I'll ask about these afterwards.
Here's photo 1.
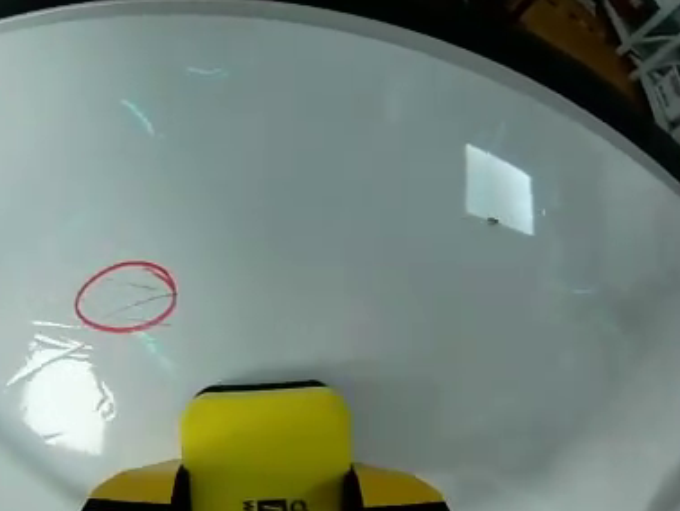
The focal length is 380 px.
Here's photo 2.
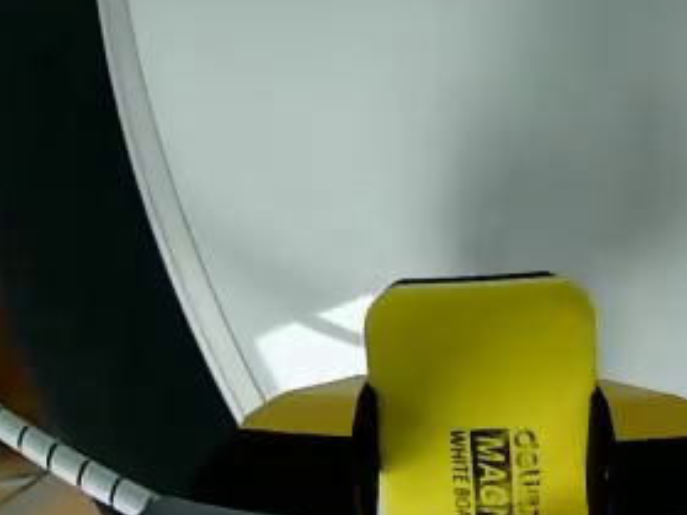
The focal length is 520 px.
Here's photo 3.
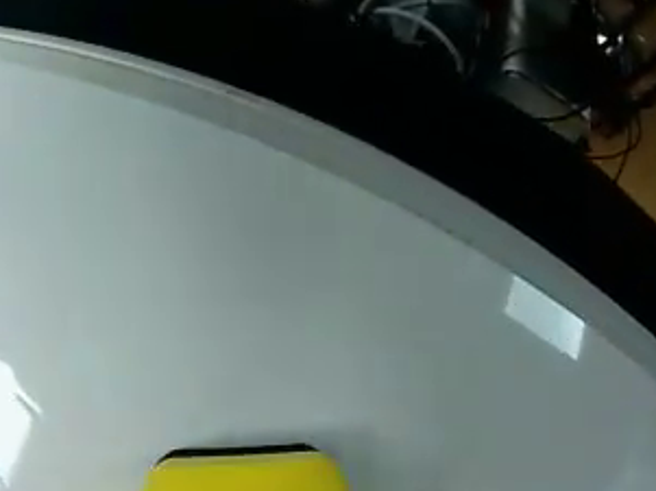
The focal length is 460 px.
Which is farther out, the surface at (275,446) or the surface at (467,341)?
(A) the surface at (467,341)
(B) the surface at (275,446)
A

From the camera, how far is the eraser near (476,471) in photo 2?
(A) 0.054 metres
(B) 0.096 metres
B

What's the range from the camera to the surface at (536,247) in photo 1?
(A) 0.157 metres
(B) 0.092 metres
A

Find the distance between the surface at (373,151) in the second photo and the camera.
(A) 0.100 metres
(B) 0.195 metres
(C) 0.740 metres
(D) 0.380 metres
B

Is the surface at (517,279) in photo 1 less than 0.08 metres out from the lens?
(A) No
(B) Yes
A

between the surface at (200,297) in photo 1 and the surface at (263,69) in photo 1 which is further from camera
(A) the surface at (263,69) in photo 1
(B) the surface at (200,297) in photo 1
A

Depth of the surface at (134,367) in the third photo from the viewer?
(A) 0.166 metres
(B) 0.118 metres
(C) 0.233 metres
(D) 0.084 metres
B

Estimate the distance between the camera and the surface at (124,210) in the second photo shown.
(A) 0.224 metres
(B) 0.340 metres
A

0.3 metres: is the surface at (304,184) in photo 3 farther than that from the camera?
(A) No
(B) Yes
A

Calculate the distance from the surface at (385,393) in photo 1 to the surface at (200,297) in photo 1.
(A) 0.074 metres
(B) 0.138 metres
A

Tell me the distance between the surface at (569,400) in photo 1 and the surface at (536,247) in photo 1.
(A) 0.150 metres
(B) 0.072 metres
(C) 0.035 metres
B

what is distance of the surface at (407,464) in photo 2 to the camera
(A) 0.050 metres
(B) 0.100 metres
B

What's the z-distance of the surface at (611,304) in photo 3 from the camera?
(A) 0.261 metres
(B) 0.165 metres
B

